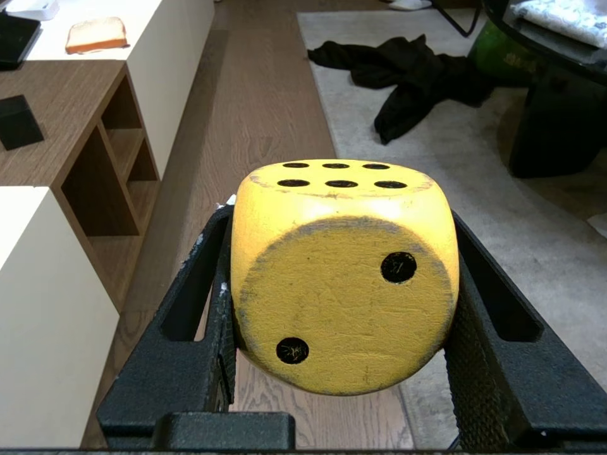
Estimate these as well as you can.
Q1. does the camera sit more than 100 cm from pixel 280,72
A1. Yes

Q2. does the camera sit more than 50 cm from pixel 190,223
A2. Yes

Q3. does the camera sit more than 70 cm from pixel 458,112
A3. Yes

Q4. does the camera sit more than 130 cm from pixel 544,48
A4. No

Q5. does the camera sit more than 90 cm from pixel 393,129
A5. Yes

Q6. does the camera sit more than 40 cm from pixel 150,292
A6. Yes

